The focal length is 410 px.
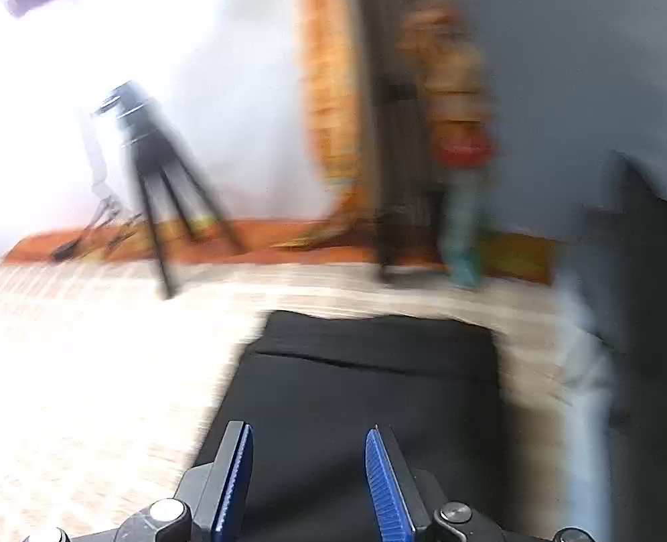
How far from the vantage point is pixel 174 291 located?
1.252ft

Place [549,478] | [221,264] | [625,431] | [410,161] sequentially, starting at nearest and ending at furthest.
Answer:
[625,431] → [549,478] → [410,161] → [221,264]

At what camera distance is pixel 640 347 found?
149mm

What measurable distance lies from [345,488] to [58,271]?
0.48m

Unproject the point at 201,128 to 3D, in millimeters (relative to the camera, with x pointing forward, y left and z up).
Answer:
(367, 123, 139)

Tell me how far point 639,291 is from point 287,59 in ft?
0.96

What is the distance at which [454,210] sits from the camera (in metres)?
0.30

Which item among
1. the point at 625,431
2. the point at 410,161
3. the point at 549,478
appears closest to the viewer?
the point at 625,431

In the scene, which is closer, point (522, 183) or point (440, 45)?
point (440, 45)

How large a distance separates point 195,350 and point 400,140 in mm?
231

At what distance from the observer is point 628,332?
6.15 inches

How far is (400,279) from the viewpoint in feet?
1.11

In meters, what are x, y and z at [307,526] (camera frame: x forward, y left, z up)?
(0.189, 0.011, -0.135)

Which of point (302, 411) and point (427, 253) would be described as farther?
point (427, 253)

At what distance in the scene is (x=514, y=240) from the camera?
1.126ft

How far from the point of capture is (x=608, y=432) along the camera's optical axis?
15.3 centimetres

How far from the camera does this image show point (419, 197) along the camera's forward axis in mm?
303

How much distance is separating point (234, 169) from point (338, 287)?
0.527 feet

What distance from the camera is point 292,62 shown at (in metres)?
0.30

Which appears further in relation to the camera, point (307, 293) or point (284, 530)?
point (307, 293)

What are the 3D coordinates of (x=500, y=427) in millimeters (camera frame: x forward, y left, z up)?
(209, -97, -86)

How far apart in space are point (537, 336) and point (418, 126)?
16.9 centimetres

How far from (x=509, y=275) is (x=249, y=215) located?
0.27m
